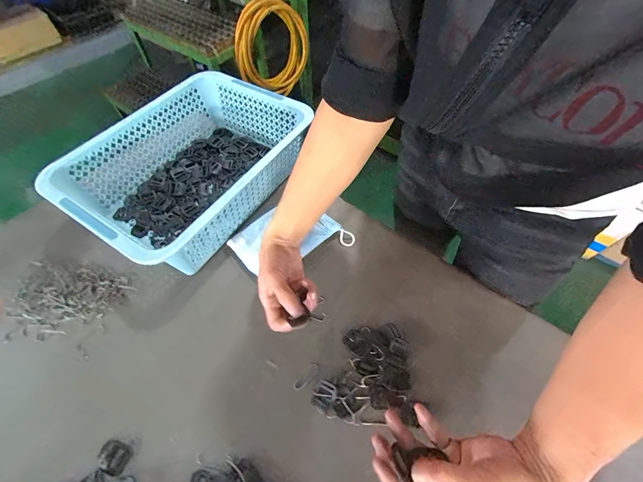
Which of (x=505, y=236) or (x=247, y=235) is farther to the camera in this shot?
(x=247, y=235)

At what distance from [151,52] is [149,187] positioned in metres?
1.56

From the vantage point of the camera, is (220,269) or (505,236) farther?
(220,269)

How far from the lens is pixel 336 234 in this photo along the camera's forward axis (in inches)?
20.57

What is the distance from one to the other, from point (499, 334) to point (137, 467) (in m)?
0.50

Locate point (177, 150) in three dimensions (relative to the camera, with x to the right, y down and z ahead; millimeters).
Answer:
(-308, -194, 633)

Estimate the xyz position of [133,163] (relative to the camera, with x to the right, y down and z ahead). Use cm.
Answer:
(-36.3, -14.9, 57.0)

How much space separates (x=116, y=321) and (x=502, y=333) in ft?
1.90

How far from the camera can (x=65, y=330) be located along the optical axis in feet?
1.44

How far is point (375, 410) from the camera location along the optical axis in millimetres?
381

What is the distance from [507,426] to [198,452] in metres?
0.38

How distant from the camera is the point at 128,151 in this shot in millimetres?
556

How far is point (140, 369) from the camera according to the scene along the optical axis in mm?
415

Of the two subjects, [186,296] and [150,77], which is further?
[150,77]

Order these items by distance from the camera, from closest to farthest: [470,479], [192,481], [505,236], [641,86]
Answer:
[641,86], [470,479], [192,481], [505,236]

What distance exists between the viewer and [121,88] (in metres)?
1.55

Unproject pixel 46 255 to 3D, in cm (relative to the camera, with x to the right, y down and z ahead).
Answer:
(-48.8, 2.6, 52.4)

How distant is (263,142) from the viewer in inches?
25.82

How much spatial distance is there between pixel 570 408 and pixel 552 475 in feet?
0.18

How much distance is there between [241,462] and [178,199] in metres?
0.45

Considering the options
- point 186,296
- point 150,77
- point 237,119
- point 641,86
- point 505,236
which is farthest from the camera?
point 150,77

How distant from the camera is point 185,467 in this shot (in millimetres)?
356

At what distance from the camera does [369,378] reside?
399 millimetres
